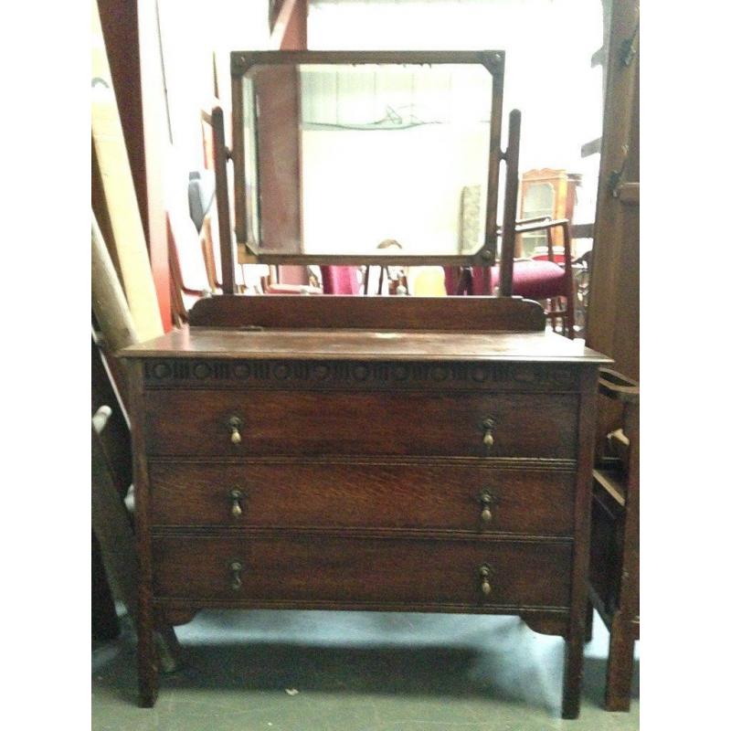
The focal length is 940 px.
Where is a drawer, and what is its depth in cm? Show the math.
Position in the image: (361, 422)
Edge pixels: (145, 422), (573, 426)
Size in the image = √((573 - 145)² + (426 - 422)²) = 428 px
Real size ≈ 85.9 cm
Depth = focal length × real size / size in the image = 940 × 85.9 / 428 = 188.7 cm
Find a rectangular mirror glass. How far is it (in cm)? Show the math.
Position in the image: (367, 160)
Edge pixels: (241, 160), (497, 160)
Size in the image = 497 - 241 = 256 px
Real size ≈ 61.7 cm
Depth = focal length × real size / size in the image = 940 × 61.7 / 256 = 226.6 cm
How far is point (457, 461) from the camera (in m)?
1.898
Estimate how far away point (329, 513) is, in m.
1.927
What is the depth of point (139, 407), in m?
1.902
